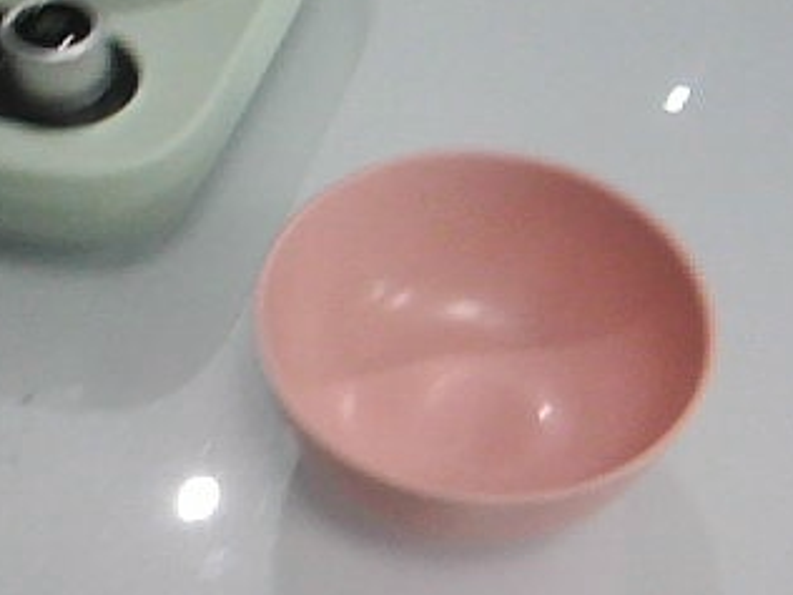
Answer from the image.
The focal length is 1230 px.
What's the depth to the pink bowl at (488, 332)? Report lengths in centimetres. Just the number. 40.4
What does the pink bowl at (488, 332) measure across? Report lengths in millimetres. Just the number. 131
